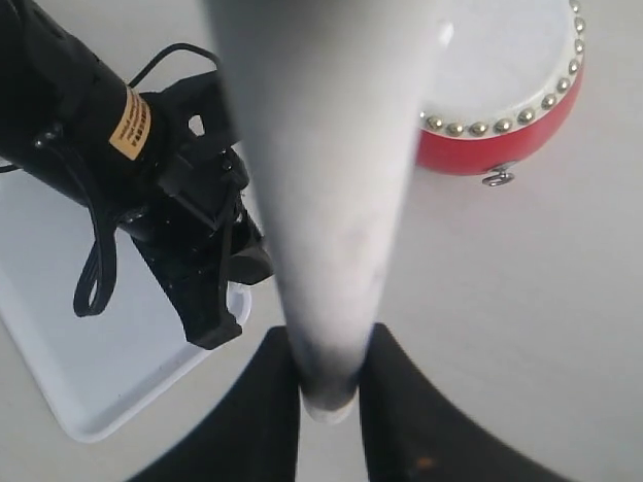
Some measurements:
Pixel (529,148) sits 0.319 m from the camera.
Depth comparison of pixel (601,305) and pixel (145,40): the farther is pixel (145,40).
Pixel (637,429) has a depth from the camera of 0.345 m.
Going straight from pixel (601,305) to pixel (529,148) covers 0.127 m.
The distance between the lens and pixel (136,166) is 0.242 m.
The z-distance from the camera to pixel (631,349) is 0.352 m.
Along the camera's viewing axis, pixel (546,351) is 0.363 m out.
